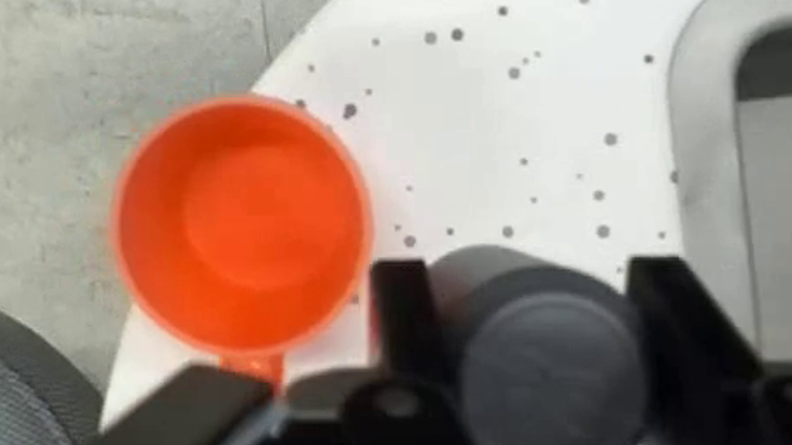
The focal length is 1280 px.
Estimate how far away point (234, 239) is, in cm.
30.7
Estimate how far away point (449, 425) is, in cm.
12.3
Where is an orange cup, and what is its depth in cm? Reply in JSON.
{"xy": [241, 199], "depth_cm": 30.5}
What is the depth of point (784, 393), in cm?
12.8
